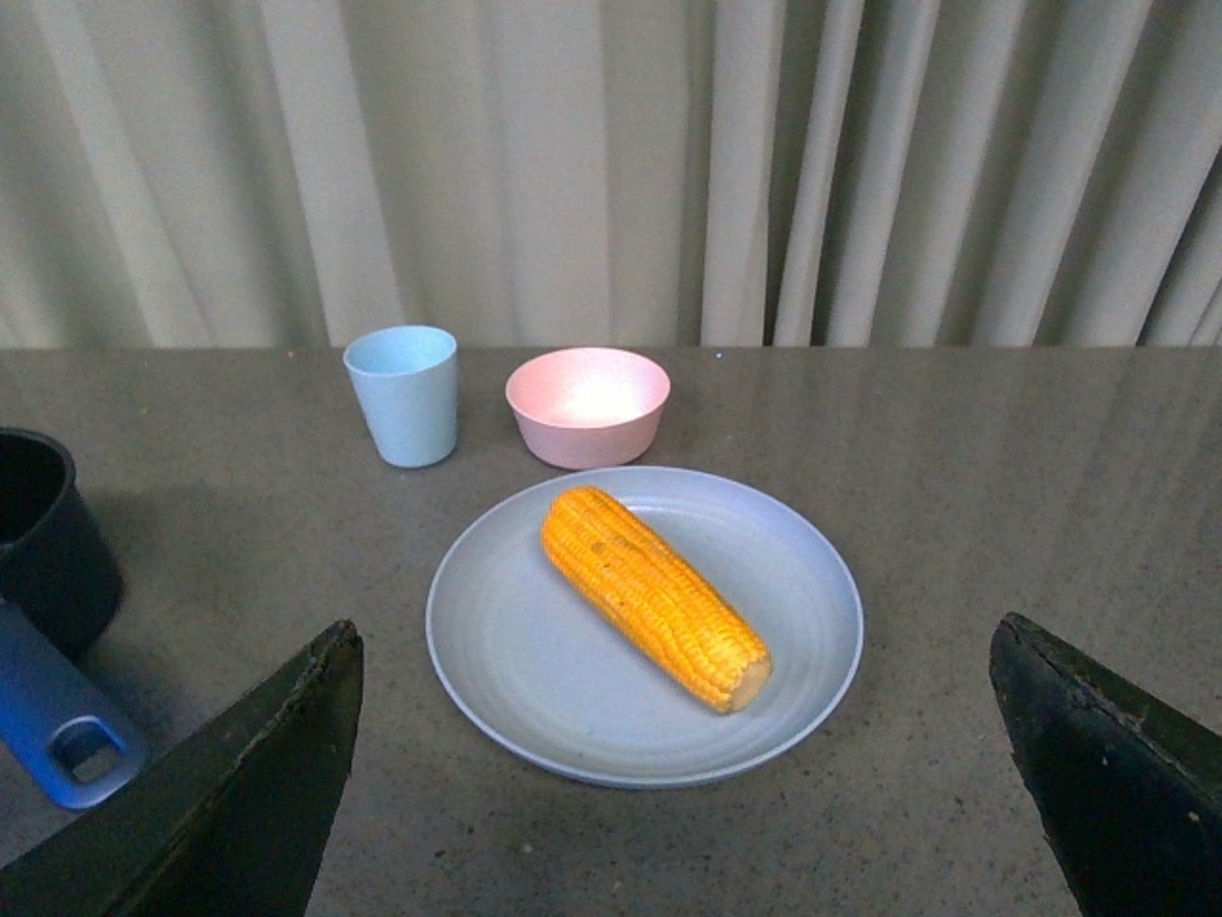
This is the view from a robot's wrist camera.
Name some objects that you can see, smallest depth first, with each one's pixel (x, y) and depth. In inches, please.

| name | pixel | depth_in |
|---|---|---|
| yellow corn cob | [636, 579] | 14.9 |
| black pan with blue handle | [60, 579] | 15.0 |
| light gray plate | [529, 663] | 15.2 |
| light blue cup | [403, 379] | 19.5 |
| pink bowl | [573, 407] | 23.7 |

